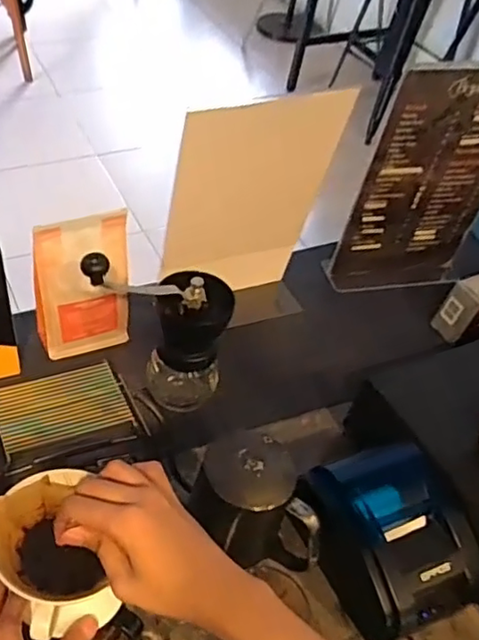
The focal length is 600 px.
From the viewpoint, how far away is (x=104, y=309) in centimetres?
77.1

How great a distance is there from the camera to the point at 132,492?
384 mm

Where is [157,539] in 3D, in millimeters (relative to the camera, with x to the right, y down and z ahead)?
(-53, 141, 364)

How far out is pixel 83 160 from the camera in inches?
89.46

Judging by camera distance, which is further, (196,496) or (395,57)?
(395,57)

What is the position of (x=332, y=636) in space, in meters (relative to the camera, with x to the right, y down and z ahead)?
(0.094, 0.318, 0.575)

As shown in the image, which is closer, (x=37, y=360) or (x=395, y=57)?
(x=37, y=360)

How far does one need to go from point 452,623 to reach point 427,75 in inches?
24.65

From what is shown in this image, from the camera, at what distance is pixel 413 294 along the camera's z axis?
0.95 metres

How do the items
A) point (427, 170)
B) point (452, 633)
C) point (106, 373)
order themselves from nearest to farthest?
point (452, 633) < point (106, 373) < point (427, 170)

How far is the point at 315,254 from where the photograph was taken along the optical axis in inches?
38.05

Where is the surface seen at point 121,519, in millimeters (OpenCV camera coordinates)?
(-76, 129, 366)

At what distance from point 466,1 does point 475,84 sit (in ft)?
6.79

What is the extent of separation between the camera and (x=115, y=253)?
0.74m

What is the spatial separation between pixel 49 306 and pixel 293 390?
0.34 m

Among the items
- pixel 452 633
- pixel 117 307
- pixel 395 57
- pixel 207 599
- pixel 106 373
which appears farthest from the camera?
pixel 395 57

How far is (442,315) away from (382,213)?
16.6cm

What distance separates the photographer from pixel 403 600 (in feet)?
1.81

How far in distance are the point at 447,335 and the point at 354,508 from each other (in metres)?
0.41

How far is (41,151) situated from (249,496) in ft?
8.12

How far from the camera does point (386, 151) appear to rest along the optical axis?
86.4cm

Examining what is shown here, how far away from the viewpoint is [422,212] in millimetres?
941

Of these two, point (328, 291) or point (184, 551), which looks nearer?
point (184, 551)
